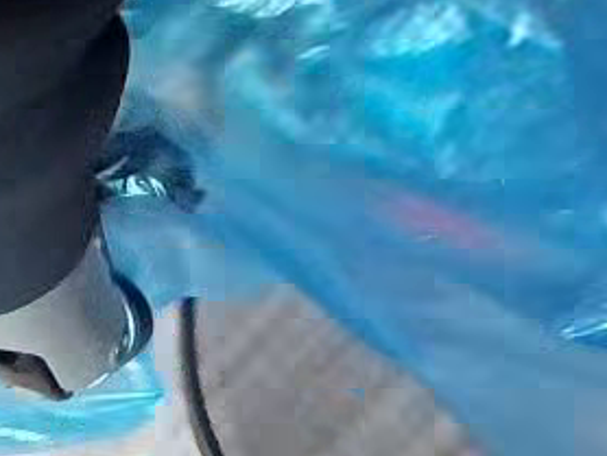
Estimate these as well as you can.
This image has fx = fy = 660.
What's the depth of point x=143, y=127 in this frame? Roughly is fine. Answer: It's about 5 inches away.
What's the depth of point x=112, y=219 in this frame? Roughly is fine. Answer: It's about 7 inches away.
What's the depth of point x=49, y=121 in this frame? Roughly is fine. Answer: It's about 5 inches away.
